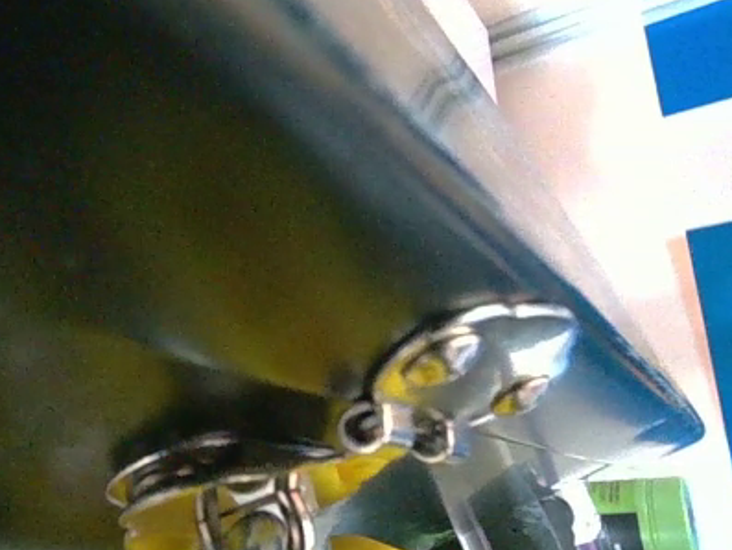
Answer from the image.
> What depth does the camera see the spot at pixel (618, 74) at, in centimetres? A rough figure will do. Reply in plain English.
The camera is separated from the spot at pixel (618, 74) by 73cm.
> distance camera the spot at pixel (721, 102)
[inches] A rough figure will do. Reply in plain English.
The spot at pixel (721, 102) lies at roughly 27in from the camera.
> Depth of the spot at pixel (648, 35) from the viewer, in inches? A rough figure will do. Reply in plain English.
The depth of the spot at pixel (648, 35) is 29in.
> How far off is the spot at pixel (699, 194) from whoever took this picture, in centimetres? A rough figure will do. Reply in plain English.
The range from the camera to the spot at pixel (699, 194) is 67cm.
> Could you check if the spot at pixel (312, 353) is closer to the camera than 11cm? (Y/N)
Y
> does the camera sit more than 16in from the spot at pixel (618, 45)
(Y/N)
Y
